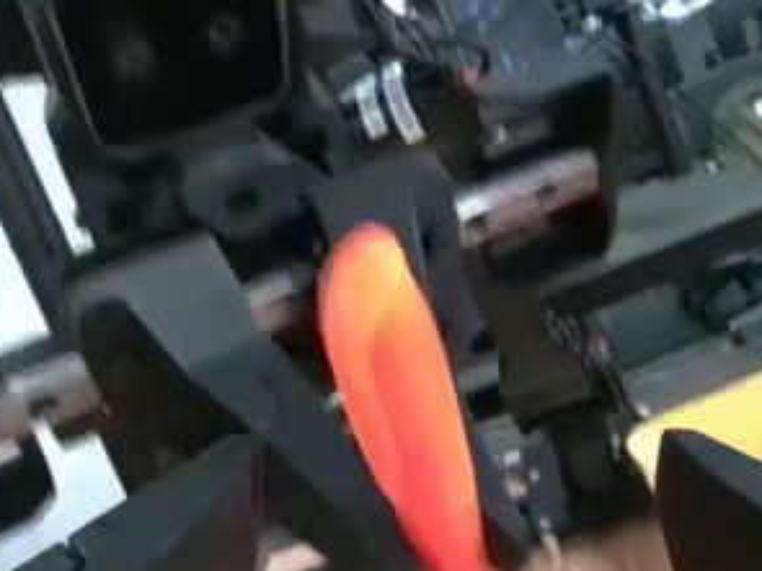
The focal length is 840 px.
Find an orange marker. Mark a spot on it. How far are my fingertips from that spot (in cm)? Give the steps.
Where the fingertips would meet: at (472, 464), depth ≈ 10.9 cm
Orange marker: at (383, 344), depth ≈ 11.8 cm
Ahead = object depth - fingertip depth = 11.8 - 10.9 = 0.9 cm
Right of the fingertips ≈ -1.2 cm
Down from the fingertips ≈ -1.5 cm
Total distance = √(ahead² + right² + down²) = √(0.9² + (-1.2)² + (-1.5)²) = 2.1 cm
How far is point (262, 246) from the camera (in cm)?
17.9
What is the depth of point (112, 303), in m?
0.151
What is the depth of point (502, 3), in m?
1.198
